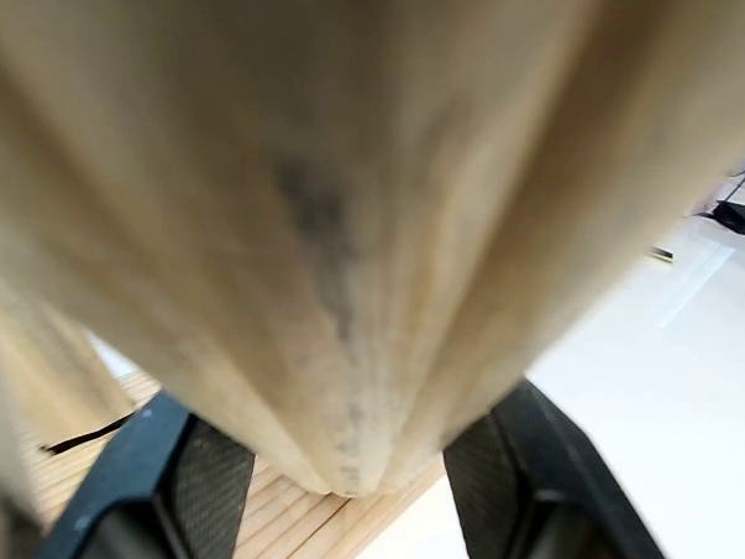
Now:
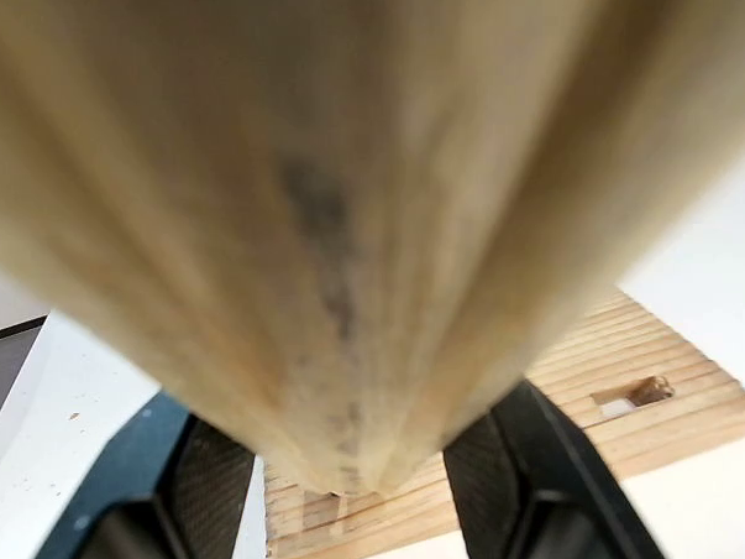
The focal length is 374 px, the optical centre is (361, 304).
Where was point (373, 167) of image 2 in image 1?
moved
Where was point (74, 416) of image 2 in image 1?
out of view
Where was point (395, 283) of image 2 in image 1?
moved
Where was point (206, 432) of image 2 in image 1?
on the gripper
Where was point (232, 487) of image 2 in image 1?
on the gripper
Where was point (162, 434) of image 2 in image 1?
on the gripper
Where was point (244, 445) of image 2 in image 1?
on the gripper
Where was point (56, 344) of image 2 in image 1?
out of view
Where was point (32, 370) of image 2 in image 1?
out of view
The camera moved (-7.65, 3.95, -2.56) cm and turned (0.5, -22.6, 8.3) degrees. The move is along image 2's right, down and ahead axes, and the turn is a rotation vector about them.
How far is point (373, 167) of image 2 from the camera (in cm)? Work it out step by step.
In image 1: it moved, so can't triangulate
Depth by eye ≈ 4.1 cm
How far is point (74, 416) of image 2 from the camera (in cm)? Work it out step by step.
In image 1: out of view, so can't triangulate
Depth by eye ≈ 27.6 cm
